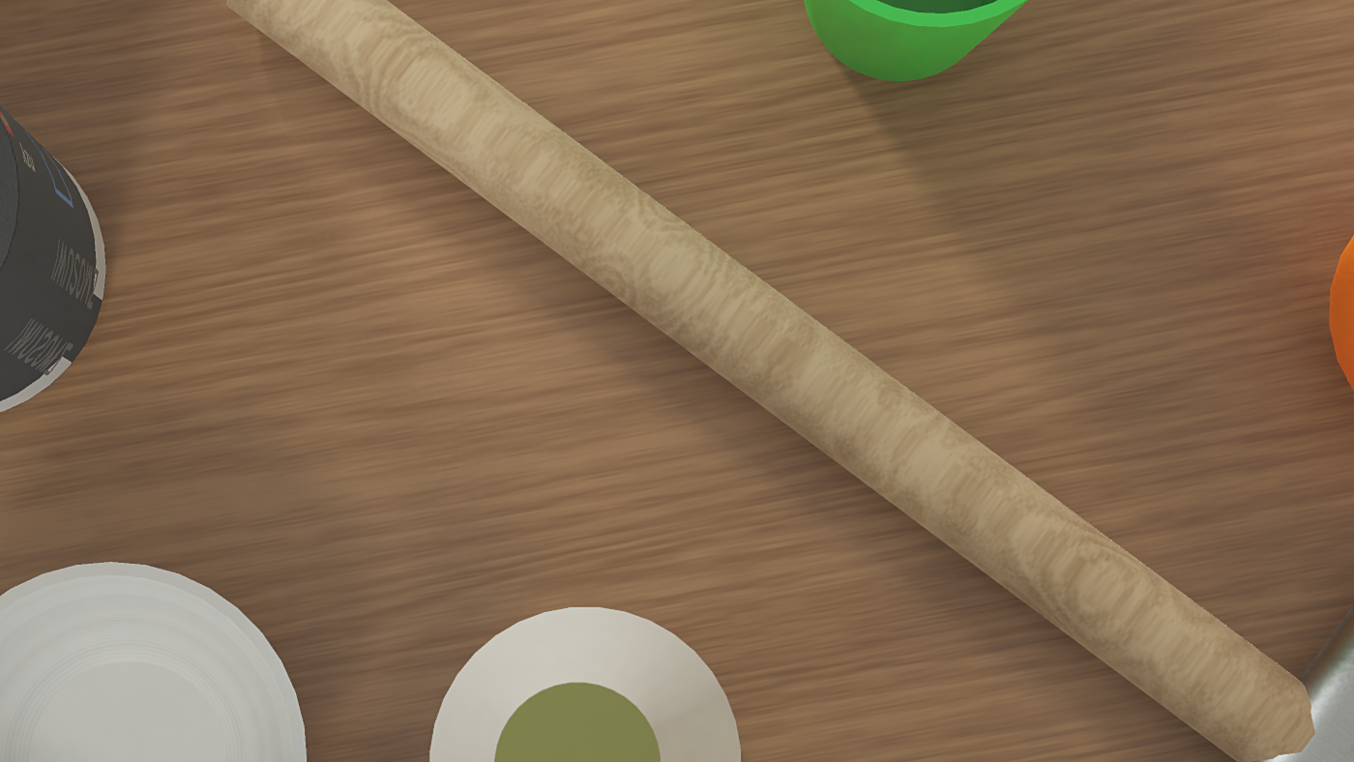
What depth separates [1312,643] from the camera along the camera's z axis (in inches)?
28.77

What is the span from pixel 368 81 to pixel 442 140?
0.02 meters

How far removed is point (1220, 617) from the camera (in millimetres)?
731

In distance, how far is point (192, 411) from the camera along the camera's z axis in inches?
28.97

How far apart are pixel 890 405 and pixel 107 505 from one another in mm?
195

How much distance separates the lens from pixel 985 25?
660 mm

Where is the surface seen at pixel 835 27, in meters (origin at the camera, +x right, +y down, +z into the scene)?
(0.037, -0.083, 0.700)

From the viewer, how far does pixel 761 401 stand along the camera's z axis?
721 millimetres

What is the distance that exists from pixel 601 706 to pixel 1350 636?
24.9 cm

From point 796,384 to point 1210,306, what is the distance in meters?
0.11

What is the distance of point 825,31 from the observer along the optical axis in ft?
2.37

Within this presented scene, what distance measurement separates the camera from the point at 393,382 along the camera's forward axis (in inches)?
29.01

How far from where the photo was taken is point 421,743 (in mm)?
726

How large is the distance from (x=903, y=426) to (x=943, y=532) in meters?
0.03

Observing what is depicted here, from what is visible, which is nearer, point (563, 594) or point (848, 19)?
point (848, 19)

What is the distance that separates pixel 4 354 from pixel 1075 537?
25.5 cm

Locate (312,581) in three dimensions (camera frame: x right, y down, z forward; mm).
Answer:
(-90, 49, 731)

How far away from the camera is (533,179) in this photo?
0.72 metres

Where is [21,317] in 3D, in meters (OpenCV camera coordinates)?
(-0.148, -0.014, 0.668)
